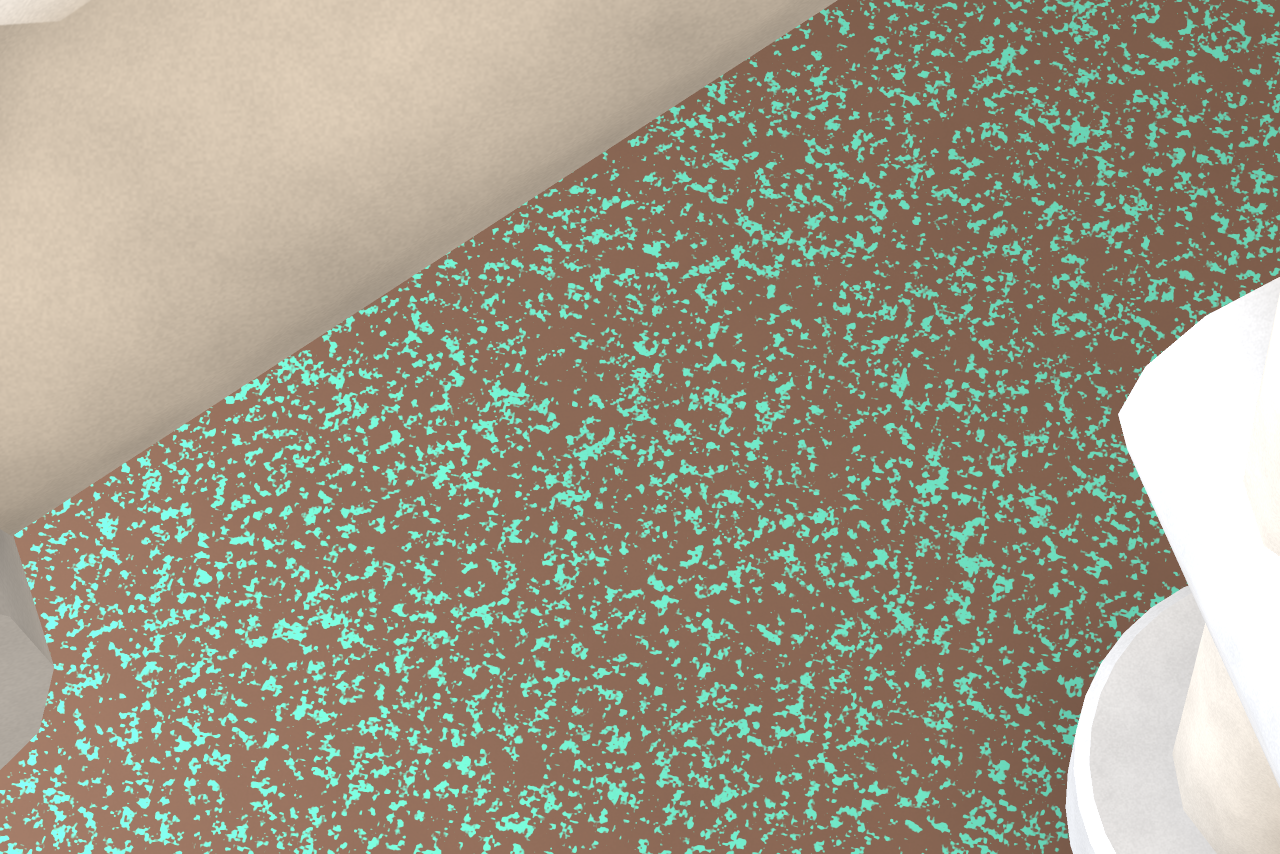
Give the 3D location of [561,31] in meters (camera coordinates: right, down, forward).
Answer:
(-0.012, -0.061, 0.698)

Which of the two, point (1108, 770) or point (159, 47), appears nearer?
point (159, 47)

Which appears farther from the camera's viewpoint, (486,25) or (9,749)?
(9,749)

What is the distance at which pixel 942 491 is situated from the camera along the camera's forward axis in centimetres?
133.6

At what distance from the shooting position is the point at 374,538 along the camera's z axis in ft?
4.358

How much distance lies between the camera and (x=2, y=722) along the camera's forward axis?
2.461ft

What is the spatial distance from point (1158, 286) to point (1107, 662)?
148mm

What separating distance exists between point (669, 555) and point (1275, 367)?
0.318 meters

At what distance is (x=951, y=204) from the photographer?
138.3 centimetres

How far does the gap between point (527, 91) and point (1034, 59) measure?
72.3 centimetres

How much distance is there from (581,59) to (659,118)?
698mm

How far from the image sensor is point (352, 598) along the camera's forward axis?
1319 mm

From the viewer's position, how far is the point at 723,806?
128.7 centimetres

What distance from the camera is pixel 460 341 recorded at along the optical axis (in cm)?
136.0

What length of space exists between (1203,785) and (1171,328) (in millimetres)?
188

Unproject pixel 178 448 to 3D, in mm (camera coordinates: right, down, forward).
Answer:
(-138, 6, 1343)

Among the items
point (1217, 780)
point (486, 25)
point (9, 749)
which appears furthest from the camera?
point (1217, 780)

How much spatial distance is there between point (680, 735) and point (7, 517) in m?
0.577

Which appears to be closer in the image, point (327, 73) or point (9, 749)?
point (327, 73)

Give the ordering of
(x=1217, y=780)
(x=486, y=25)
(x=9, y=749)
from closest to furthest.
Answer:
1. (x=486, y=25)
2. (x=9, y=749)
3. (x=1217, y=780)

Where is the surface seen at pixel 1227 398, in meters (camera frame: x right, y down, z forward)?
(0.145, -0.007, 1.109)

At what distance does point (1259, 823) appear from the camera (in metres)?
1.211

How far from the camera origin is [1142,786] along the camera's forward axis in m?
1.252
